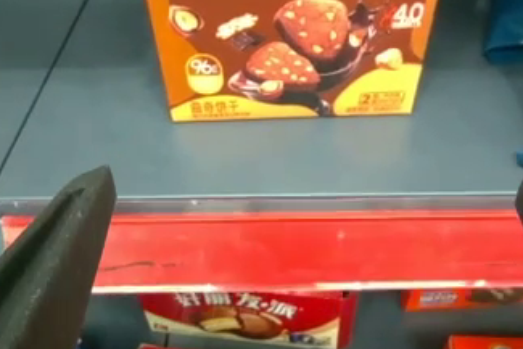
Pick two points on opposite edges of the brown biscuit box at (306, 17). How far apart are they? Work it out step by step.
True size ≈ 12.8 cm
Edges: (150, 17), (433, 17)
Size in pixels = 433 − 150 = 283 px
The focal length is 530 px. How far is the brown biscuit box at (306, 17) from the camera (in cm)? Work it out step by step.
Distance from the camera = focal length × true size / size in pixels = 530 × 12.8 / 283 = 24.0 cm
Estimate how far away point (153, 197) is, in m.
0.249
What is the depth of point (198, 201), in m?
0.247
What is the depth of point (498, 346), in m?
0.540
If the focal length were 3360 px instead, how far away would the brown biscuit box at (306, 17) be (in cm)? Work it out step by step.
Distance from the camera = focal length × true size / size in pixels = 3360 × 12.8 / 283 = 152.0 cm
